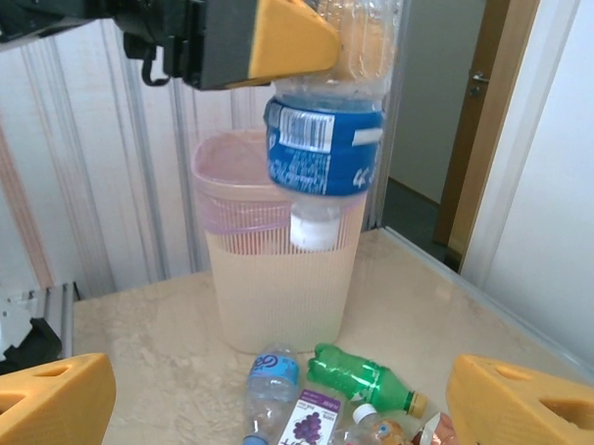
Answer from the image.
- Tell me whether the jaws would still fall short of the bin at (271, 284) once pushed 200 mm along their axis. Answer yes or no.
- Yes.
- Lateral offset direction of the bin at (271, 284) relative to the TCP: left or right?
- Left.
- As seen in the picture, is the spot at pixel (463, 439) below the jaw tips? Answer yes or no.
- Yes.
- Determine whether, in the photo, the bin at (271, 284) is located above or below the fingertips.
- Above.
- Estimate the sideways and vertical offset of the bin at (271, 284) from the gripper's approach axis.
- 15 mm left, then 229 mm down.
